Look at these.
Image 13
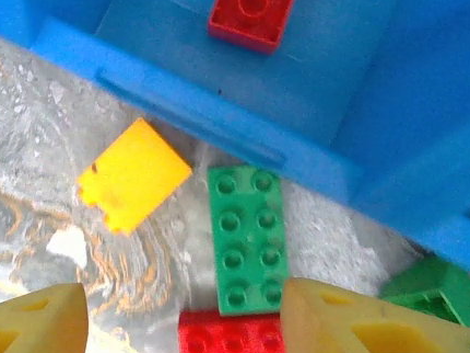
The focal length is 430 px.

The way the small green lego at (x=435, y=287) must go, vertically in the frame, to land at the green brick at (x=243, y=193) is up.
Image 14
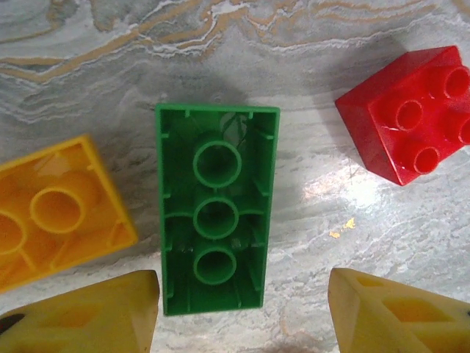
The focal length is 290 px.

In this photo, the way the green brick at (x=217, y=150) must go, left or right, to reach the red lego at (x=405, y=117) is right.
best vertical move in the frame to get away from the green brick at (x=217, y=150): down
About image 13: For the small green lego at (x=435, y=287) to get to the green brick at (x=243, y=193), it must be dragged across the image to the left.
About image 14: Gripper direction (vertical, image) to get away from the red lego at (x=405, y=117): down.
